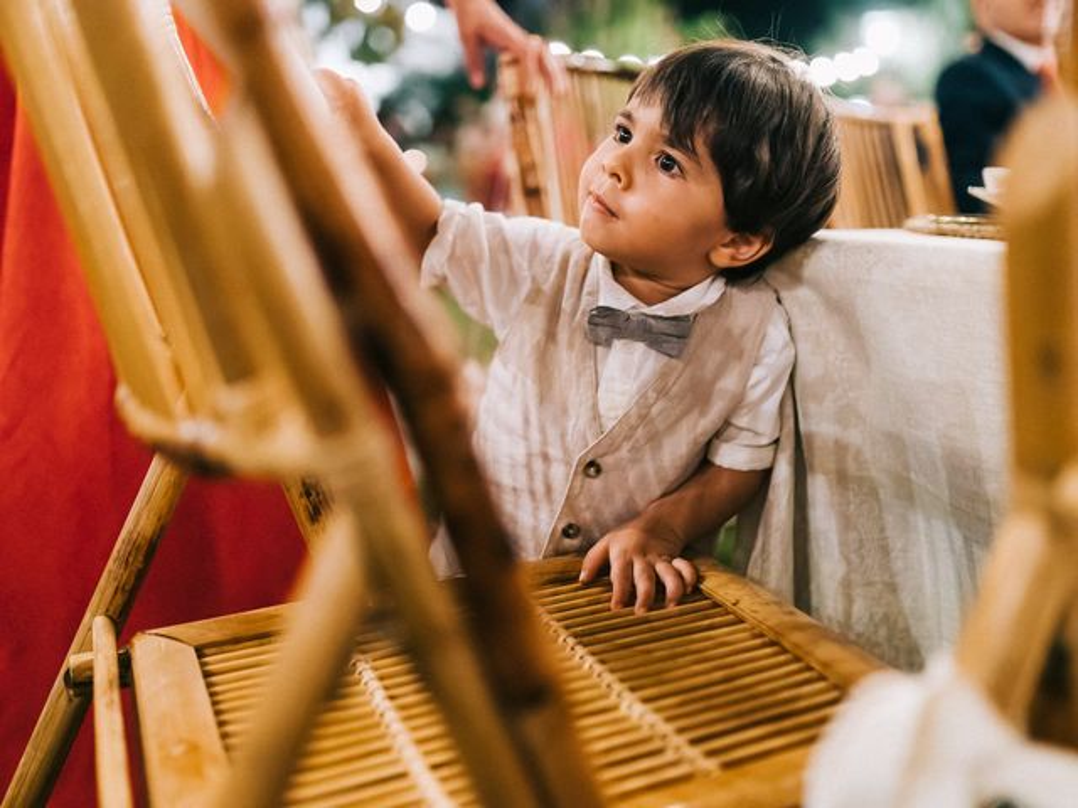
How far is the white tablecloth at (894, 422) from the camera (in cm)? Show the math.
Edge pixels: (916, 232), (883, 659)
Real size ≈ 38.4 cm
Size in the image = √((916 - 883)² + (659 - 232)²) = 428 px
Focal length ≈ 900 px
Depth = focal length · real size / size in the image = 900 · 38.4 / 428 = 80.7 cm
